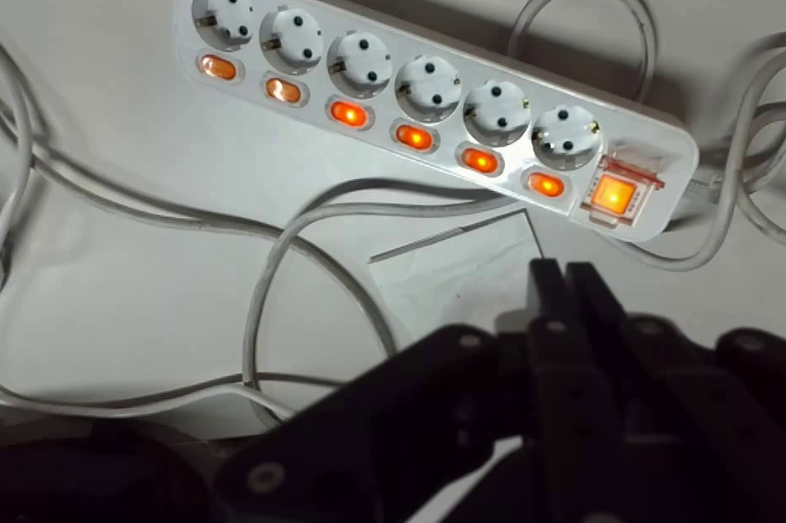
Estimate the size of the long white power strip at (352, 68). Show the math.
Physical span ≈ 31.4 cm
Edges: (174, 2), (683, 192)
Apparent span = √((683 - 174)² + (192 - 2)²) = 543 px
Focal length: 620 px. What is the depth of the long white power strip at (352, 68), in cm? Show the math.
Depth = focal length · physical span / apparent span = 620 · 31.4 / 543 = 35.9 cm
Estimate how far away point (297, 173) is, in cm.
44.2
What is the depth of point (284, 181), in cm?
44.6
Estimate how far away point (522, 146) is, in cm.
36.0
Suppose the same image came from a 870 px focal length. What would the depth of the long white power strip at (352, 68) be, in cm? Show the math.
Depth = focal length · physical span / apparent span = 870 · 31.4 / 543 = 50.3 cm
